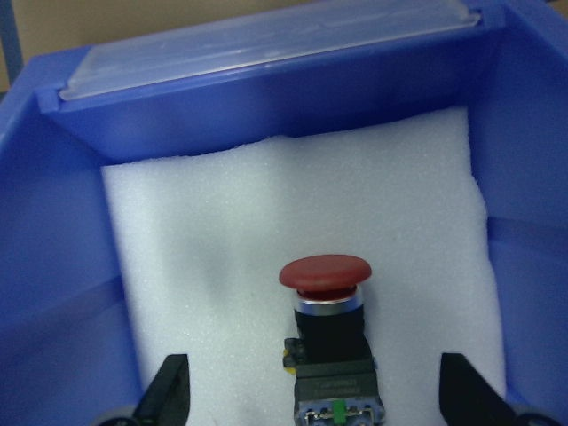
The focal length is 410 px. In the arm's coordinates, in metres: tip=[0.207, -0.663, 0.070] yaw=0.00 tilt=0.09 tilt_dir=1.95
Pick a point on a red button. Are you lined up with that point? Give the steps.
Red button: pixel (326, 333)
Spot straight below the gripper: (317, 356)
Gap right in the image ≈ 0.003 m
Gap up in the image ≈ 0.010 m
Image right, in the arm's axes = (cos(yaw), sin(yaw)) = (cos(0.00), sin(0.00)) = (1.000, 0.000)
Image up, in the arm's axes = (-sin(yaw), cos(yaw)) = (0.000, 1.000)
Move = gap right × image right + gap up × image up = 0.003 × (1.000, 0.000) + 0.010 × (0.000, 1.000) = (0.003, 0.010) m
Goal = tip + move = (0.207, -0.663) + (0.003, 0.010) = (0.210, -0.653) m
Length of the move = √(0.003² + 0.010²) = 0.010 m
Lined up (within 0.02 m)? 0.010 < 0.02, so yes
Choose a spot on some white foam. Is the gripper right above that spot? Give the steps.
White foam: pixel (223, 231)
Spot straight below the gripper: (317, 356)
Gap right in the image ≈ -0.043 m
Gap up in the image ≈ 0.050 m
Image right, in the arm's axes = (cos(yaw), sin(yaw)) = (cos(0.00), sin(0.00)) = (1.000, 0.000)
Image up, in the arm's axes = (-sin(yaw), cos(yaw)) = (0.000, 1.000)
Move = gap right × image right + gap up × image up = -0.043 × (1.000, 0.000) + 0.050 × (0.000, 1.000) = (-0.043, 0.050) m
Goal = tip + move = (0.207, -0.663) + (-0.043, 0.050) = (0.164, -0.613) m
Length of the move = √((-0.043)² + 0.050²) = 0.066 m
Lined up (within 0.02 m)? 0.066 ≥ 0.02, so no
